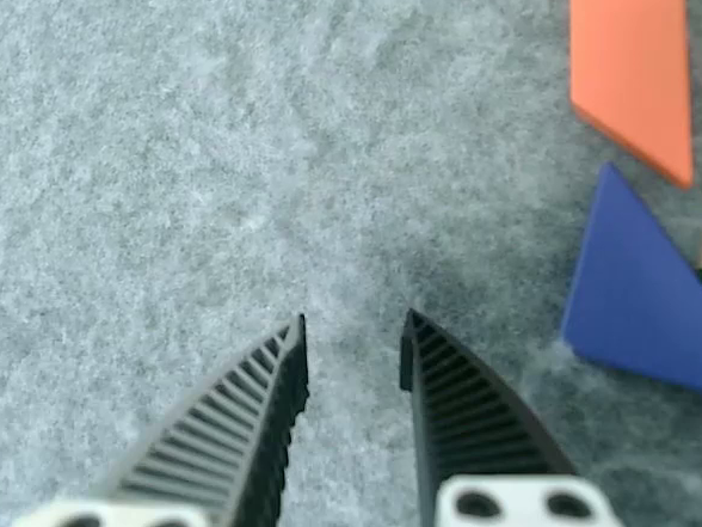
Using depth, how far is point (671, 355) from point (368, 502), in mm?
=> Approximately 83 millimeters
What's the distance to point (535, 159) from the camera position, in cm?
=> Approximately 14.0 centimeters
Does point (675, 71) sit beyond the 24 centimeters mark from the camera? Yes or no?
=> No
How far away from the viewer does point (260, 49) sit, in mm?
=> Approximately 177 millimeters
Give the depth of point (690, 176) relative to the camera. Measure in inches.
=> Approximately 4.8 inches
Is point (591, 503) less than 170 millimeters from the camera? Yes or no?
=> Yes
